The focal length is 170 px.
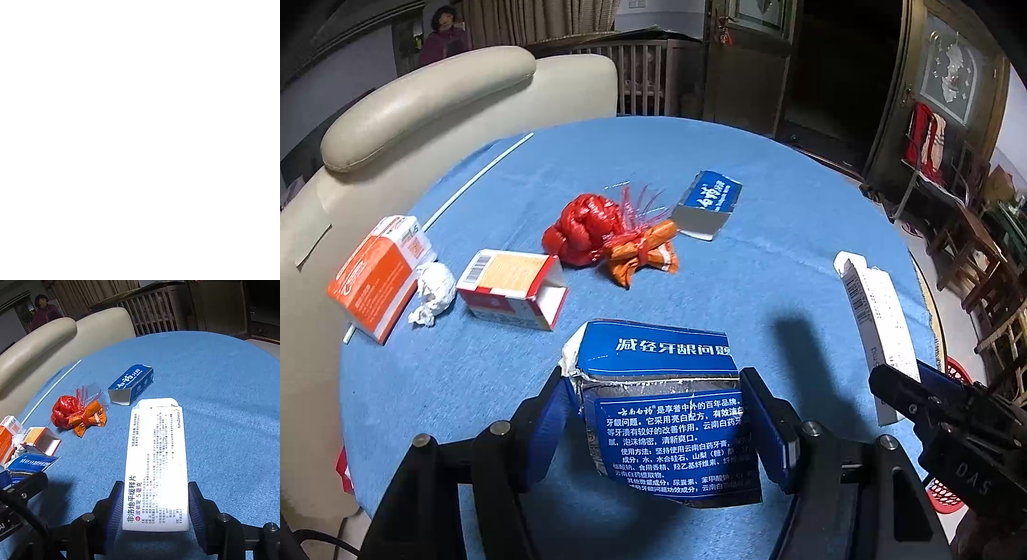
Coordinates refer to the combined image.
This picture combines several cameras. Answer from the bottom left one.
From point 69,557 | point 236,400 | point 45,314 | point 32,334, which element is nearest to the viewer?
point 69,557

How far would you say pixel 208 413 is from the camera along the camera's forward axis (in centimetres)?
24.3

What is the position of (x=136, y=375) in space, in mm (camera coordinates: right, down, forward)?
(-7, -87, 325)

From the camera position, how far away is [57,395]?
1.660 feet

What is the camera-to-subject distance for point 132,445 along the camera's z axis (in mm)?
132

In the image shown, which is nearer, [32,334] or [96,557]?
[96,557]

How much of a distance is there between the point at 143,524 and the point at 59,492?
0.188m

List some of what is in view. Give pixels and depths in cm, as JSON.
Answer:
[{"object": "blue-covered worktop", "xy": [233, 390], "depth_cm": 26.5}, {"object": "long white medicine box", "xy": [157, 467], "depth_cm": 11.7}]

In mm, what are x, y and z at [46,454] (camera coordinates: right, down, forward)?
(-187, 62, 292)

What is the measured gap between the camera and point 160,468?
0.379 ft

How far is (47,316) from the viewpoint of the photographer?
3.314 m

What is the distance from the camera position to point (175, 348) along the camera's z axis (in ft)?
1.535

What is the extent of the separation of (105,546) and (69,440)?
0.914 feet

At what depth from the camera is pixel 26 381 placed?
58.9 cm

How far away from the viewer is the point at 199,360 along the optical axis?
1.236ft

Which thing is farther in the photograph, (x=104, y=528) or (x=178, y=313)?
(x=178, y=313)

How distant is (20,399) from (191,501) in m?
0.746

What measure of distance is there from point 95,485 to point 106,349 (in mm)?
633
